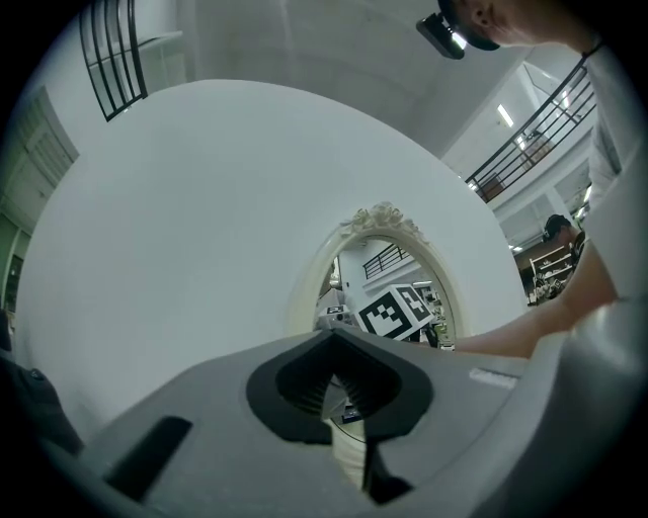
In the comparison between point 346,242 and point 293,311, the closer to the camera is point 293,311.
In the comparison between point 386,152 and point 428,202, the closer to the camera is point 428,202.
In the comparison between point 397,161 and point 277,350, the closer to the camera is point 277,350.
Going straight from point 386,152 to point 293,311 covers 33.3 inches.
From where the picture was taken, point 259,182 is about 14.5 inches away.
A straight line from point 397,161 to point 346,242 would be 24.5 inches long.
